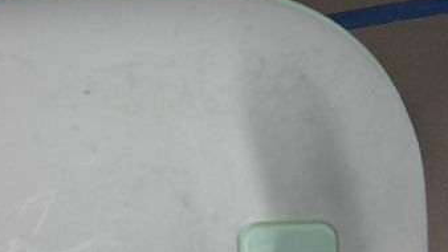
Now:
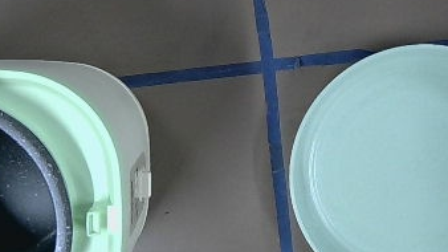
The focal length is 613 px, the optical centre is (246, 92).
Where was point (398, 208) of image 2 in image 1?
out of view
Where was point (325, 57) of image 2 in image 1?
out of view
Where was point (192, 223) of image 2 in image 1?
hidden
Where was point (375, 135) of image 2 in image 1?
out of view
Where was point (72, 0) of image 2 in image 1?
out of view
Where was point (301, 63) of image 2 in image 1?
out of view
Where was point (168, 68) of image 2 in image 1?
[380, 1]
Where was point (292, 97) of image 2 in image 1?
out of view
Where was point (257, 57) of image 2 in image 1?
out of view
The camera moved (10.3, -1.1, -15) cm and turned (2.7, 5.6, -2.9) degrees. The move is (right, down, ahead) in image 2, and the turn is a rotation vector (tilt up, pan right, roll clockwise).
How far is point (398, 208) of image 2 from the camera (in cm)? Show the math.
Same point in image 1: out of view, so can't triangulate
Estimated depth ≈ 48.7 cm
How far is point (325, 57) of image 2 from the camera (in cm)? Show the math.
Same point in image 1: out of view, so can't triangulate
Estimated depth ≈ 48.4 cm
